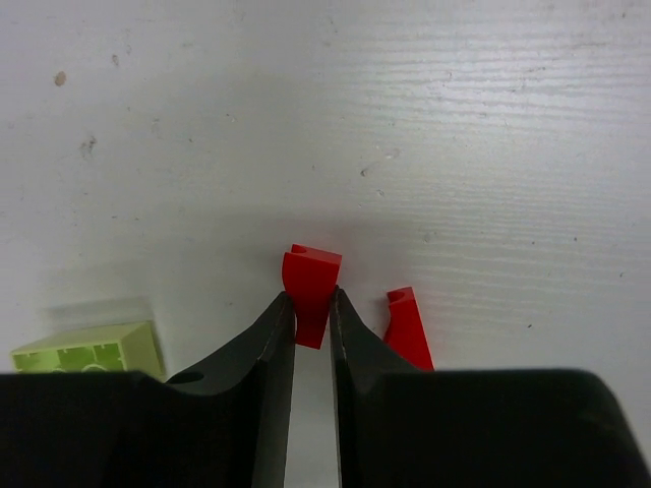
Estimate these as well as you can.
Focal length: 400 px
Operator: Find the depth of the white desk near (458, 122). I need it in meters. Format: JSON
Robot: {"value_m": 0.140}
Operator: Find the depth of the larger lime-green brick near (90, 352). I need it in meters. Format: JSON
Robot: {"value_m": 0.150}
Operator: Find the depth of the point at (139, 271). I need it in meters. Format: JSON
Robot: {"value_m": 0.165}
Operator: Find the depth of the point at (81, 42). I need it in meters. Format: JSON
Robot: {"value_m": 0.151}
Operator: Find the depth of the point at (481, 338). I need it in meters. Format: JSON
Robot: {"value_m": 0.152}
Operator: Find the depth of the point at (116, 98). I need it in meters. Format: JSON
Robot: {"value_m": 0.153}
